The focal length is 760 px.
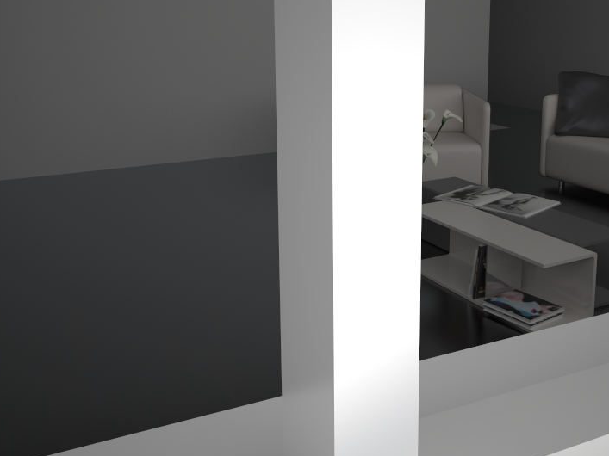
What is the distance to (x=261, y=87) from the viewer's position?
654cm

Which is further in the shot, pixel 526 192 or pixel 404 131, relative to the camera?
pixel 526 192

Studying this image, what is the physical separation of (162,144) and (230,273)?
8.96 feet

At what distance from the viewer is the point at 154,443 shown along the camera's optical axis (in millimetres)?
894

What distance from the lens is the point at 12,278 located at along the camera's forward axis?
12.7 feet

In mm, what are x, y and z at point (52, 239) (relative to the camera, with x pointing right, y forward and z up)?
(-1449, 4458, -60)

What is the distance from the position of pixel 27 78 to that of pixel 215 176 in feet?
5.26

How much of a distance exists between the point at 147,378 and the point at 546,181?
3701 millimetres

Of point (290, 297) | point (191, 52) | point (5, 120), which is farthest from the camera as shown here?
point (191, 52)

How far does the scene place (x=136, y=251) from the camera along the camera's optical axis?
13.9 feet

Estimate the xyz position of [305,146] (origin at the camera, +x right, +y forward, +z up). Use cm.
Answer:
(0, 61, 7)

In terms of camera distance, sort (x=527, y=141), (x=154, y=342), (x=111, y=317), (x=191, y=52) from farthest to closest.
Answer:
(x=527, y=141), (x=191, y=52), (x=111, y=317), (x=154, y=342)

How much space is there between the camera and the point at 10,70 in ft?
18.7

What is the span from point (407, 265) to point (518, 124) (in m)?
7.80

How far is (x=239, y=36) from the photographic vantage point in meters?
6.34

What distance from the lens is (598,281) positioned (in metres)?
3.67

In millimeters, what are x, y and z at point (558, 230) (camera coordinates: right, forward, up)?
(1152, 3427, -10)

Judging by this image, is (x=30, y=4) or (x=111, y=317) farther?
(x=30, y=4)

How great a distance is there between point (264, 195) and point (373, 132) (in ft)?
15.6

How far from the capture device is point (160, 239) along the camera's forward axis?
442cm

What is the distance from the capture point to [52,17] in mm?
5697

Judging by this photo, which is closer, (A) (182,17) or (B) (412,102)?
(B) (412,102)

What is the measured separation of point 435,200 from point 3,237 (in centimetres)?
249
